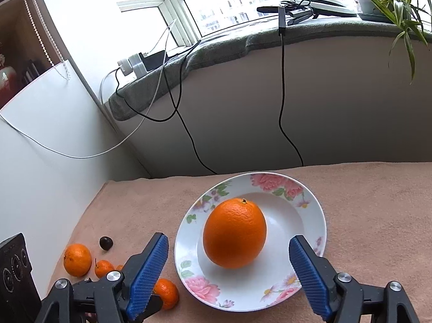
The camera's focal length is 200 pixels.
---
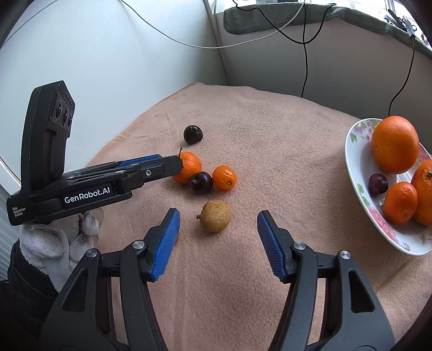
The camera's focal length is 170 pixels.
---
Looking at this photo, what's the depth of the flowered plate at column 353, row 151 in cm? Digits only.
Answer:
12.8
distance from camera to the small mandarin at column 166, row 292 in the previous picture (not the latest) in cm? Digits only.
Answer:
20.0
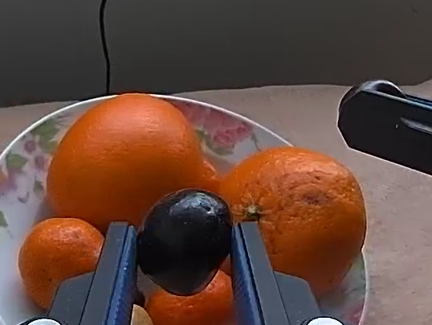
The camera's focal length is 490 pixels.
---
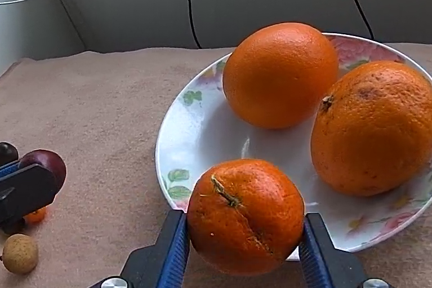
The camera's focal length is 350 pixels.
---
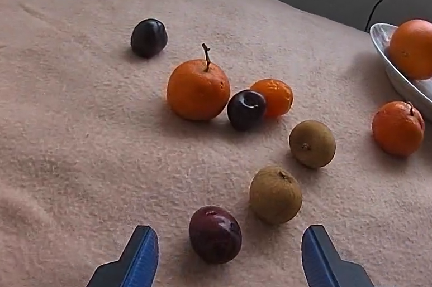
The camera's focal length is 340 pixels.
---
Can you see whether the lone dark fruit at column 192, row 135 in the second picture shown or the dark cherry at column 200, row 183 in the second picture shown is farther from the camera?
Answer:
lone dark fruit
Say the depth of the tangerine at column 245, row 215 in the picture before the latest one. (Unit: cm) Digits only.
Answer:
10.3
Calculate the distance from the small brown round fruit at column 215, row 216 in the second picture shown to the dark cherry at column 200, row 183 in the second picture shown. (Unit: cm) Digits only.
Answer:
4.6
